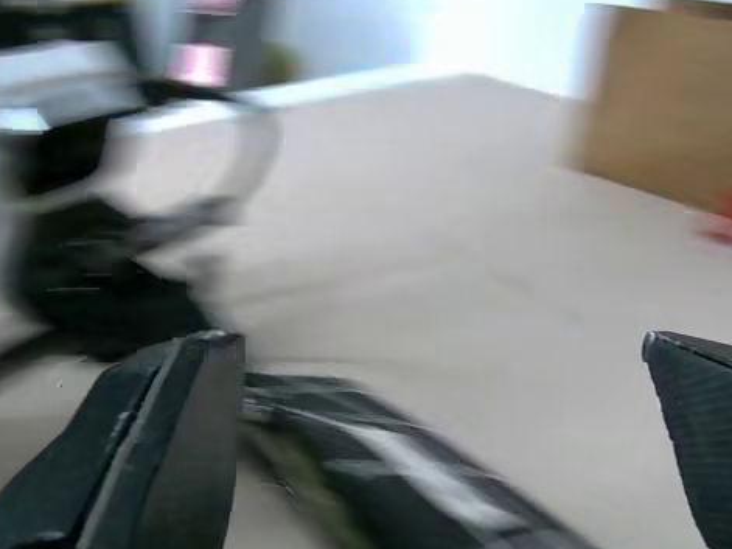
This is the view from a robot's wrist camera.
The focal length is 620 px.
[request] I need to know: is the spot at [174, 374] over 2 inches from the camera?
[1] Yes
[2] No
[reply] 1
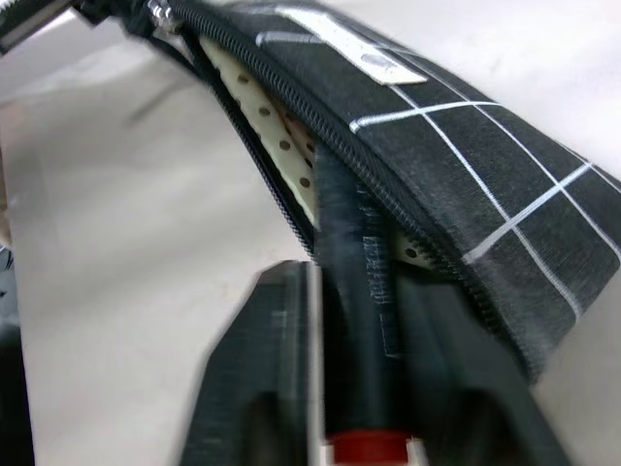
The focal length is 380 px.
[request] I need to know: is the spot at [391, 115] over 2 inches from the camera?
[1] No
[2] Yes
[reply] 2
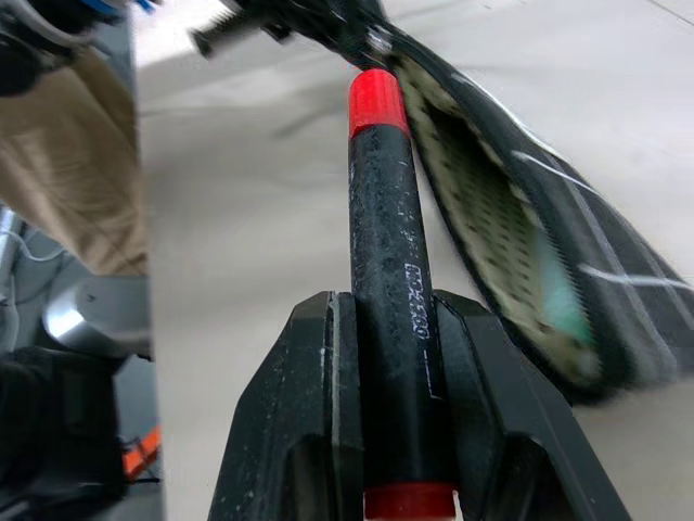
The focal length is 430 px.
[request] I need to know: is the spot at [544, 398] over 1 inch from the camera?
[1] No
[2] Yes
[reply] 2
